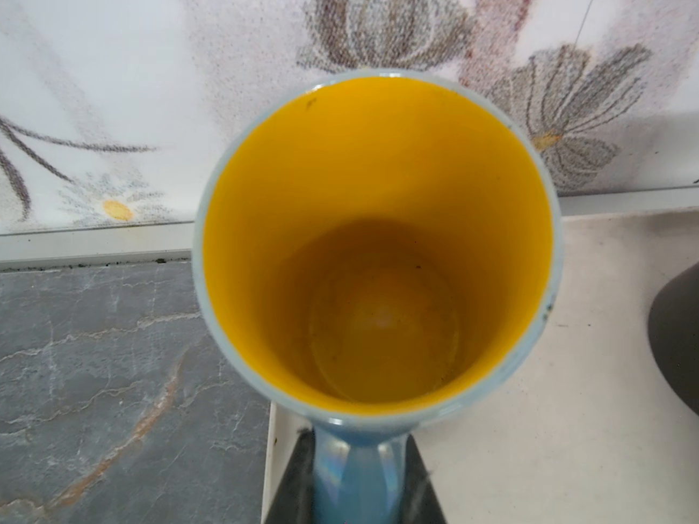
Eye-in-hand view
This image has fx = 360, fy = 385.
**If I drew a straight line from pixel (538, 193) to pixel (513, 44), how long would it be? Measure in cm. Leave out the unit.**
11.9

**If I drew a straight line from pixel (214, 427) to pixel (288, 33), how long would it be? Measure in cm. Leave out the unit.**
18.0

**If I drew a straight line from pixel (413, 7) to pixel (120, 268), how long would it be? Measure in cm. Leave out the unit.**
21.8

